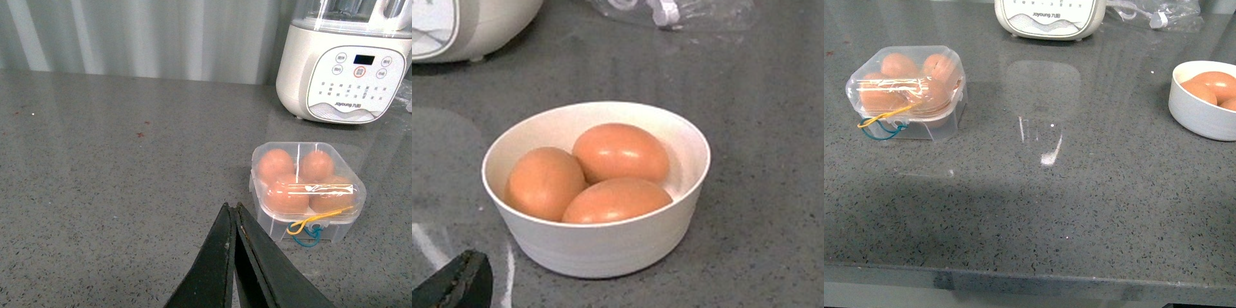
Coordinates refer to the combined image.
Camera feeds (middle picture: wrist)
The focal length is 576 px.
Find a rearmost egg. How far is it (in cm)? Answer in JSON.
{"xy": [621, 151], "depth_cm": 31.8}
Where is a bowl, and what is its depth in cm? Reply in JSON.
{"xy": [601, 252], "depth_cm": 26.7}
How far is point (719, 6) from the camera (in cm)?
59.3
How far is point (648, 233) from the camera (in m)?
0.269
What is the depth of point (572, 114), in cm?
34.2
